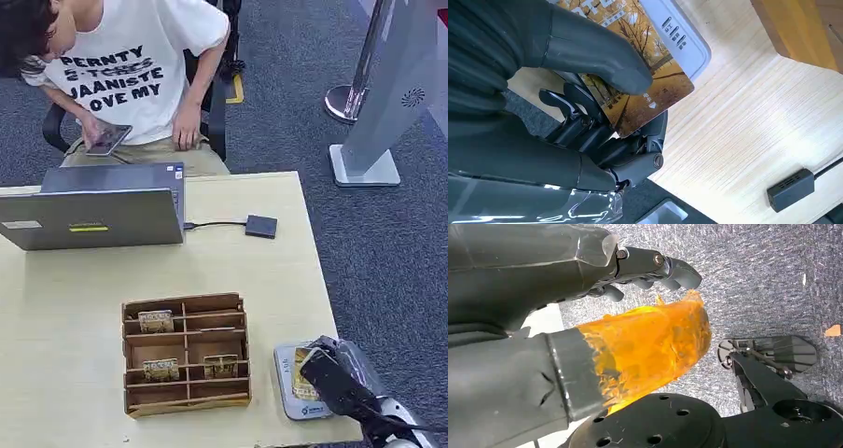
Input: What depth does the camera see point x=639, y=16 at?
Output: ~12.4 cm
